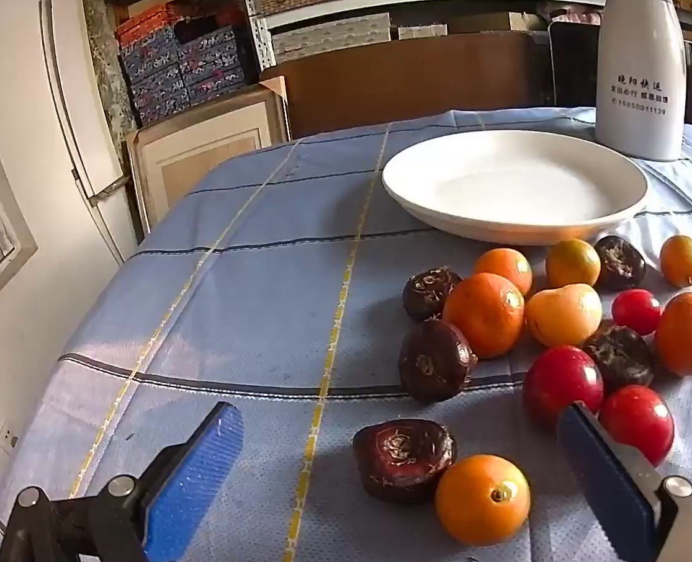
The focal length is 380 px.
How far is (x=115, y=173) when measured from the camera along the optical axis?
49.29 inches

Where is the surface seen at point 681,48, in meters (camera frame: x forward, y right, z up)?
(0.283, 0.425, 0.326)

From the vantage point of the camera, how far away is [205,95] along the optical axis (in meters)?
1.260

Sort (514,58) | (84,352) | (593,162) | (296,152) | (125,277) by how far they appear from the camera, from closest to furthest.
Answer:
(84,352) → (593,162) → (125,277) → (296,152) → (514,58)

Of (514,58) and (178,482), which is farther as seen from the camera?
(514,58)

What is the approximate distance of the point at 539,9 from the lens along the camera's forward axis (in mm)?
959

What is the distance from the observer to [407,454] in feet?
0.479

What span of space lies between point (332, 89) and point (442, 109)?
14.14 inches

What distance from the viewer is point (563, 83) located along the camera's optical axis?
0.941 metres

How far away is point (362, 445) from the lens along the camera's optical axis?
0.154m

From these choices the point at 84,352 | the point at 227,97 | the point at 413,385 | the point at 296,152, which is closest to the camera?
the point at 413,385

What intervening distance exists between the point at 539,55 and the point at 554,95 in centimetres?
14.7

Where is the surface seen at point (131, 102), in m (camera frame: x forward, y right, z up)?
(1.276, -0.913, 0.738)

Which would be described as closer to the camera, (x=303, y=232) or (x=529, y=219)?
(x=529, y=219)

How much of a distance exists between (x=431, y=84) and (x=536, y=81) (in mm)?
353

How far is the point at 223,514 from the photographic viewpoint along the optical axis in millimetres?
156

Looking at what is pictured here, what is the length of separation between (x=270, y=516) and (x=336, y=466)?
0.041 m

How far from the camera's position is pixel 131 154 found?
124.2 cm

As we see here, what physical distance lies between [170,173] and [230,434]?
1.377 meters

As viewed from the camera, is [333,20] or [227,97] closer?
[333,20]

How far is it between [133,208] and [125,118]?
378 millimetres

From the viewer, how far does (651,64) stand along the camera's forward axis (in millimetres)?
308

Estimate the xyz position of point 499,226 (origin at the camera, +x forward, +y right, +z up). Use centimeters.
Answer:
(23.9, 10.1, 3.7)
